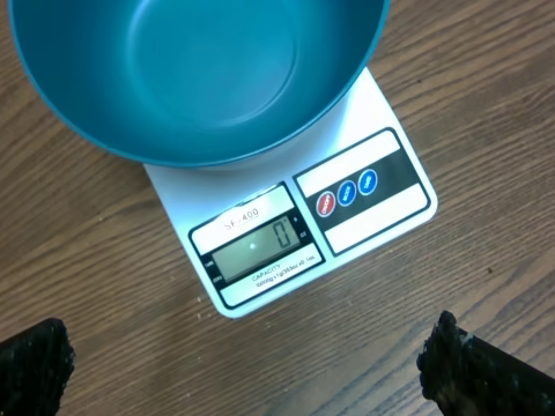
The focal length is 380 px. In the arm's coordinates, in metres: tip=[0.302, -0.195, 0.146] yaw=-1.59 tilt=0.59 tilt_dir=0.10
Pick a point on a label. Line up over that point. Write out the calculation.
Label: at (243, 217)
Where the gripper would land: (269, 291)
Offset right in the picture ≈ -0.017 m
Offset up in the picture ≈ 0.045 m
Picture right, in the arm's axes = (cos(yaw), sin(yaw)) = (cos(-1.59), sin(-1.59)) = (-0.019, -1.000)
Picture up, in the arm's axes = (-sin(yaw), cos(yaw)) = (1.000, -0.019)
Move = offset right × picture right + offset up × picture up = -0.017 × (-0.019, -1.000) + 0.045 × (1.000, -0.019) = (0.045, 0.016) m
Goal = tip + move = (0.302, -0.195) + (0.045, 0.016) = (0.347, -0.179) m
Distance to move = √(0.045² + 0.016²) = 0.048 m
Lined up to begin with (within 0.02 m)? 0.048 ≥ 0.02, so no
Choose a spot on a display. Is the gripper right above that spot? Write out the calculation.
Display: at (256, 250)
Where the gripper would land: (269, 291)
Offset right in the picture ≈ -0.008 m
Offset up in the picture ≈ 0.026 m
Picture right, in the arm's axes = (cos(yaw), sin(yaw)) = (cos(-1.59), sin(-1.59)) = (-0.019, -1.000)
Picture up, in the arm's axes = (-sin(yaw), cos(yaw)) = (1.000, -0.019)
Move = offset right × picture right + offset up × picture up = -0.008 × (-0.019, -1.000) + 0.026 × (1.000, -0.019) = (0.026, 0.008) m
Goal = tip + move = (0.302, -0.195) + (0.026, 0.008) = (0.328, -0.187) m
Distance to move = √(0.026² + 0.008²) = 0.027 m
Lined up (within 0.02 m)? 0.027 ≥ 0.02, so no
